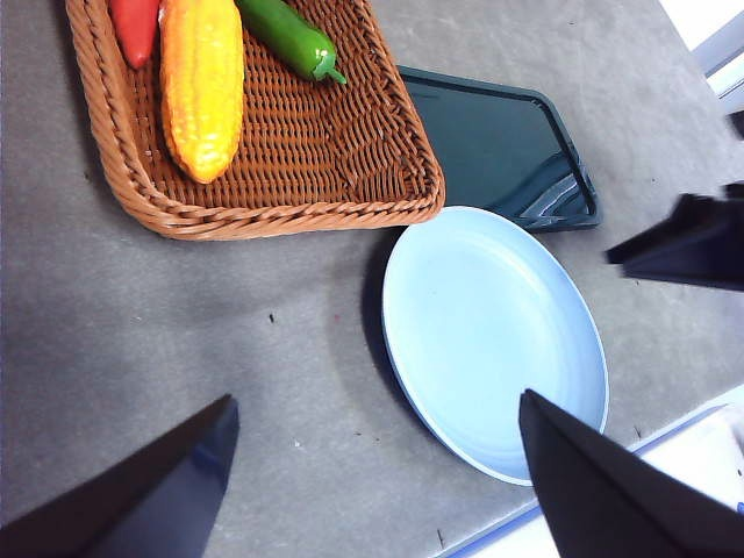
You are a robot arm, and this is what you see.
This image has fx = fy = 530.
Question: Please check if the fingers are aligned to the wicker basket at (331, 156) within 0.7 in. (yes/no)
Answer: no

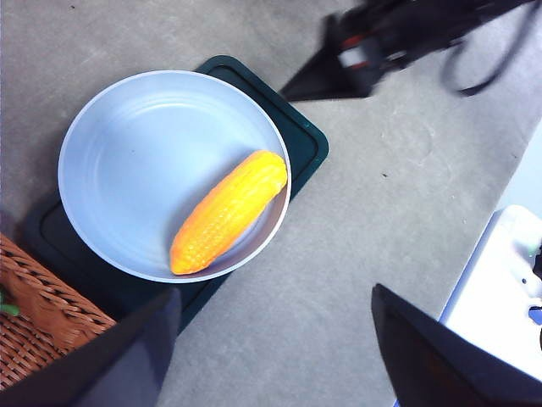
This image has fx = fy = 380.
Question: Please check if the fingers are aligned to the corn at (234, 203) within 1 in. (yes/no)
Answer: no

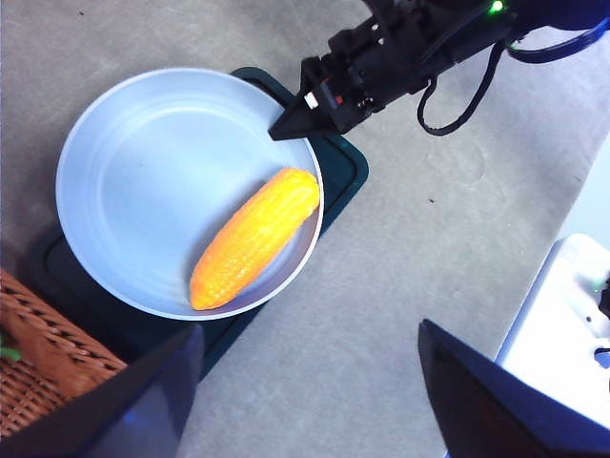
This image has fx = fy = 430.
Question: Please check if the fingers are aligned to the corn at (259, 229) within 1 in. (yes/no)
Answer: no

